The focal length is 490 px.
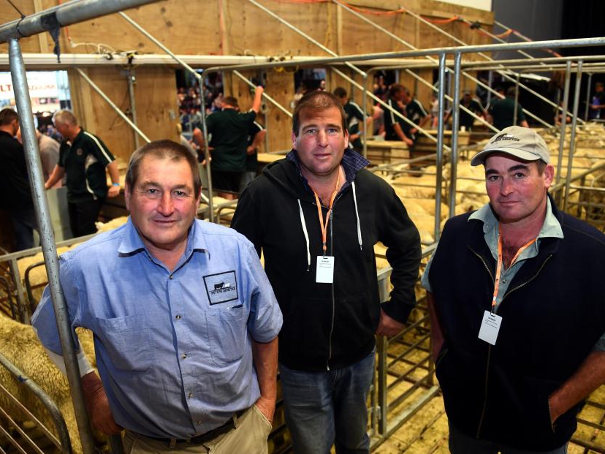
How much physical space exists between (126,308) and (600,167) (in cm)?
599

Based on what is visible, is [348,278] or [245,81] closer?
[348,278]

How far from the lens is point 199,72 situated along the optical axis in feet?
26.7

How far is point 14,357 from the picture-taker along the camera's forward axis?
2.68 metres

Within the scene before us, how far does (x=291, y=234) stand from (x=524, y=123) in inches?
255

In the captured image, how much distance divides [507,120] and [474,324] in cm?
761

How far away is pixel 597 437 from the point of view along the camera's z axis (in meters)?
3.33

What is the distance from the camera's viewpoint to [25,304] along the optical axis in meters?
3.77

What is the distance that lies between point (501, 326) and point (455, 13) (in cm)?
1363

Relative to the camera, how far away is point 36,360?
103 inches

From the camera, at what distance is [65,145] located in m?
5.32

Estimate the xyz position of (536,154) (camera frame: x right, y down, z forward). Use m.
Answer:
(0.78, -0.24, 1.68)

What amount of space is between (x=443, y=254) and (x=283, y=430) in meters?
1.46

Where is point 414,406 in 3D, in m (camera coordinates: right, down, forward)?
(0.80, 1.28, 3.54)

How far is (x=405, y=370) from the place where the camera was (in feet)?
13.8

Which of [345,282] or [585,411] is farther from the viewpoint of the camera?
[585,411]

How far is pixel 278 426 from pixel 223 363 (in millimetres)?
1271

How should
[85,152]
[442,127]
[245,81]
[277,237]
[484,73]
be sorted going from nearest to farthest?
[277,237], [442,127], [85,152], [245,81], [484,73]

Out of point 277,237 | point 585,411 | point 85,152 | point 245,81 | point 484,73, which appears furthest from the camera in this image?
point 484,73

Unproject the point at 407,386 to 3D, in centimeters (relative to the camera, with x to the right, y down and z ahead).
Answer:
(84, 127, 398)

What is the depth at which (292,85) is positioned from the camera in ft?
30.7

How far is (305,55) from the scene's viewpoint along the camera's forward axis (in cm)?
959

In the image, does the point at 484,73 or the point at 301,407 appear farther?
the point at 484,73
